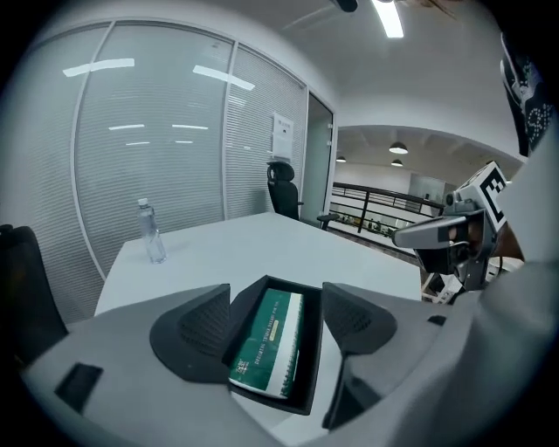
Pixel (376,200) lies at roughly two hundred thirty-five centimetres from the camera.
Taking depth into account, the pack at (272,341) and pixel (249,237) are fifty-one centimetres apart.
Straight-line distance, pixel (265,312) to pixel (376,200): three hundred six centimetres.
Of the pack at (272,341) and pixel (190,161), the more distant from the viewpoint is pixel (190,161).
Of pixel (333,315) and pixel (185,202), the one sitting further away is pixel (185,202).
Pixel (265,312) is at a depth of nineteen centimetres.
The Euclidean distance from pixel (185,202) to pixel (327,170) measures two hundred thirty-four centimetres.
